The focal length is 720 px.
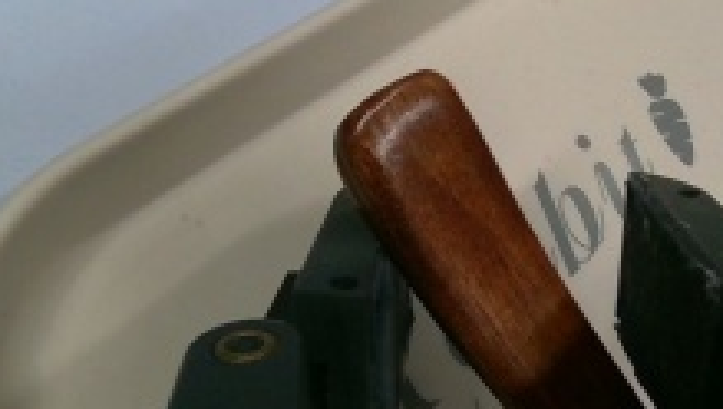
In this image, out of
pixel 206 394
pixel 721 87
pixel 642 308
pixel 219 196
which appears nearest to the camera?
pixel 206 394

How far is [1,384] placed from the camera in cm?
9.2

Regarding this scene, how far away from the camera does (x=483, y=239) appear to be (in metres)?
0.080

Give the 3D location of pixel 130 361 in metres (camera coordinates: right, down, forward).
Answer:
(-0.029, 0.020, 0.097)

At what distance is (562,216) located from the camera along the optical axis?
4.45 inches

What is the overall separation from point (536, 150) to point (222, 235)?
5.1 centimetres

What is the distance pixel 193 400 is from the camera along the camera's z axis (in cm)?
6.4

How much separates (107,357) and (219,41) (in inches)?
2.10

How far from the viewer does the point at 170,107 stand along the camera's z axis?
0.100 meters

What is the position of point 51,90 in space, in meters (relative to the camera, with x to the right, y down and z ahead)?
(-0.045, -0.017, 0.112)

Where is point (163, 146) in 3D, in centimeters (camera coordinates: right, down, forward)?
(-2.6, -0.8, 10.1)

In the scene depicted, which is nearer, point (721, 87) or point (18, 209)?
point (18, 209)

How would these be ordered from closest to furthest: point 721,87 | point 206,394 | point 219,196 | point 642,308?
1. point 206,394
2. point 642,308
3. point 219,196
4. point 721,87

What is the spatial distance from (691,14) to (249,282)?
0.101 m

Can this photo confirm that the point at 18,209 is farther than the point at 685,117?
No

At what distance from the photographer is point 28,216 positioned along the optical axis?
0.306 ft

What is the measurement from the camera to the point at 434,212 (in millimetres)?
78

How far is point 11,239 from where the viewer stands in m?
0.092

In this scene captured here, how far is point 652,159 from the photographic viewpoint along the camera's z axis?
121 mm

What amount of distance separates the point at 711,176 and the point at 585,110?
0.027 meters

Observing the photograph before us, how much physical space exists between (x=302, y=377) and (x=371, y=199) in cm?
2.1

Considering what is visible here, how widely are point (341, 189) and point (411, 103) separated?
0.088 feet

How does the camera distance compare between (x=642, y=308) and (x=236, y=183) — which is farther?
(x=236, y=183)
